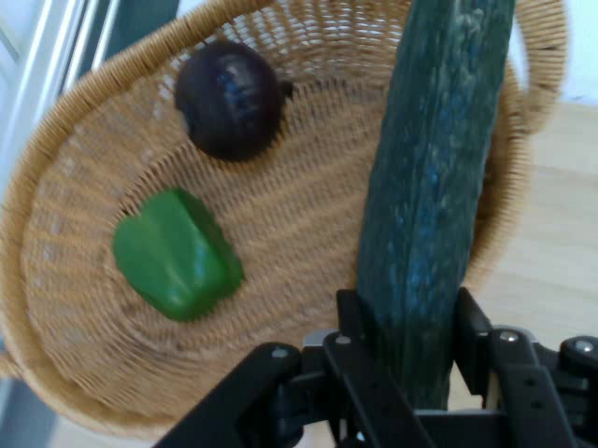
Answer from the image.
A lid slides in horizontally and hides the green bell pepper at (177, 252) only after hiding the cucumber. From which side of the image does it enter: right or left? Return JSON.
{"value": "right"}
If the green bell pepper at (177, 252) were nudged slightly to the left in the image, would the gap between it and the cucumber in the photo shrink? Return JSON.
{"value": "no"}
Towing the green bell pepper at (177, 252) and the cucumber away from the lens together, is the cucumber the trailing one? Return JSON.
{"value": "yes"}
